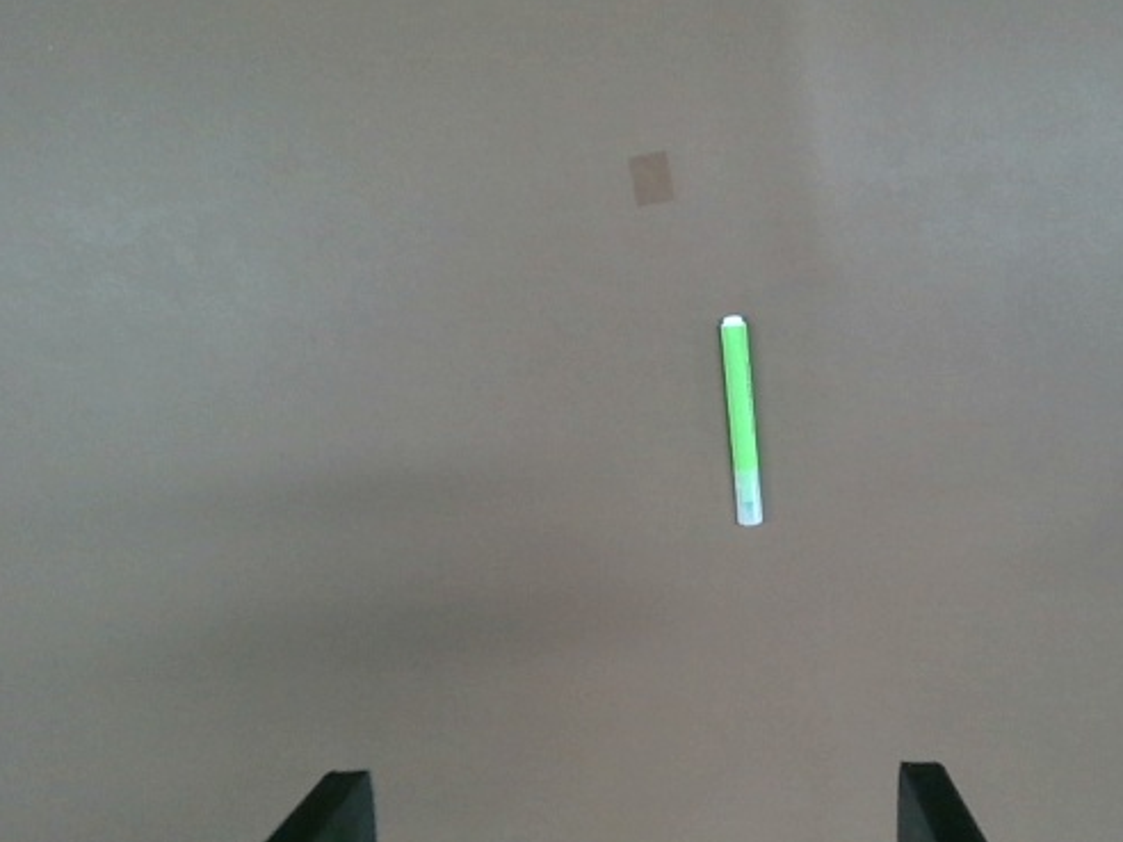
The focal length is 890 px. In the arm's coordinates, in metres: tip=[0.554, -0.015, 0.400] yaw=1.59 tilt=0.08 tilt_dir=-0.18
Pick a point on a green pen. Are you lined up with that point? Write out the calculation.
Green pen: pixel (731, 329)
Going straight down, the gripper lands at: (690, 439)
Offset right in the picture: about 0.027 m
Offset up in the picture: about 0.068 m
Picture right, in the arm's axes = (cos(yaw), sin(yaw)) = (cos(1.59), sin(1.59)) = (-0.019, 1.000)
Picture up, in the arm's axes = (-sin(yaw), cos(yaw)) = (-1.000, -0.019)
Move = offset right * picture right + offset up * picture up = 0.027 * (-0.019, 1.000) + 0.068 * (-1.000, -0.019) = (-0.069, 0.026) m
Target = tip + move = (0.554, -0.015) + (-0.069, 0.026) = (0.485, 0.011) m
Distance to move = sqrt((-0.069)^2 + 0.026^2) = 0.074 m
Lined up (within 0.02 m)? 0.074 >= 0.02, so no
